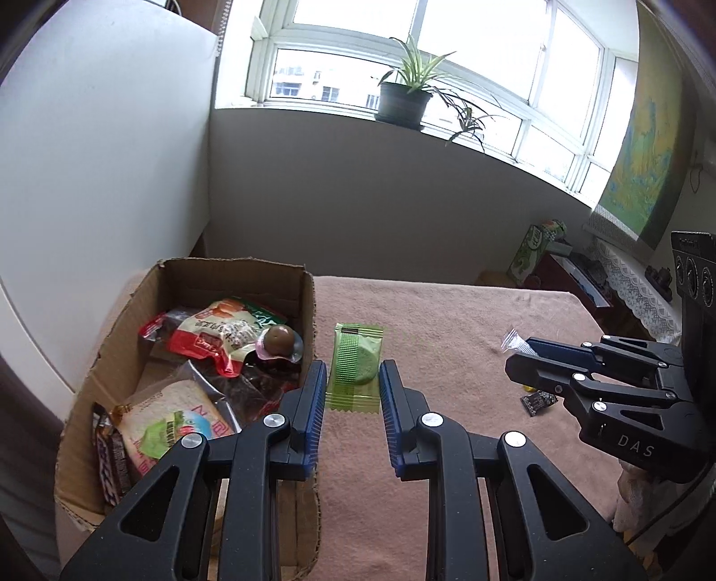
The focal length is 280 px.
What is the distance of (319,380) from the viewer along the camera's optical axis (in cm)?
10.2

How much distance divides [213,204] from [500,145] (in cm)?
170.1

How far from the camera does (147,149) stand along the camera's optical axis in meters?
0.284

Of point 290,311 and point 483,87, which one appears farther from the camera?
point 483,87

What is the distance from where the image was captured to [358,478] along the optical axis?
177 millimetres

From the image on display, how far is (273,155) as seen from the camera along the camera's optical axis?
618mm

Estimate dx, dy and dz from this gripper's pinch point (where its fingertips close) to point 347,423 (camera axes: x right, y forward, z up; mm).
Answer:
(-5, 84, -73)

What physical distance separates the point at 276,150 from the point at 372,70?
97.0cm

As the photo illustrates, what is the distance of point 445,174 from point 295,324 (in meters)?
0.680

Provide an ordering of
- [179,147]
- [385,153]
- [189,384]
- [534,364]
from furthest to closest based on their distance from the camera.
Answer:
[385,153] > [179,147] > [189,384] > [534,364]

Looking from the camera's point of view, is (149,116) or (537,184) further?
(537,184)

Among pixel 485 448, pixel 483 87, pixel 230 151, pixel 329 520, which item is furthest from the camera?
pixel 483 87

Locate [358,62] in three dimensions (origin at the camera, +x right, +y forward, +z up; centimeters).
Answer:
(2.5, 102.9, 120.1)

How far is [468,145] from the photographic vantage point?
0.697 m

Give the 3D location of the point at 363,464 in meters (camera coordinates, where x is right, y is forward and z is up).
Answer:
(0.008, 0.187, -0.132)

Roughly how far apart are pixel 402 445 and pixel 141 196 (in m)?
0.446

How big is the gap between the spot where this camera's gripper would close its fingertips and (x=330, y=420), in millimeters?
109

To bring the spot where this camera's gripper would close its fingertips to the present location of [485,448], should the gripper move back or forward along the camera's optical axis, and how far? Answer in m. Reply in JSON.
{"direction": "back", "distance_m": 0.065}

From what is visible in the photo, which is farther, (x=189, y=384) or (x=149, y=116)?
(x=149, y=116)

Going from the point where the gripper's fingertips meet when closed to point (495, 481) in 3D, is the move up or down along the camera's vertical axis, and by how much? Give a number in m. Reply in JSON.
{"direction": "down", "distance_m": 0.020}

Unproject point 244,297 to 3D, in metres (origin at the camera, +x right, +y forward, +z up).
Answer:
(-0.114, 0.273, -0.001)

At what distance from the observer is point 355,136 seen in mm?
623

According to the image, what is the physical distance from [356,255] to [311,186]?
10.56 inches

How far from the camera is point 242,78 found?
2.888ft

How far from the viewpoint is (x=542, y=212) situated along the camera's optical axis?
33.88 inches

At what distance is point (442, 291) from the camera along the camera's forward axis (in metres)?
0.390

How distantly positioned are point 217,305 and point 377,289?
0.204 meters
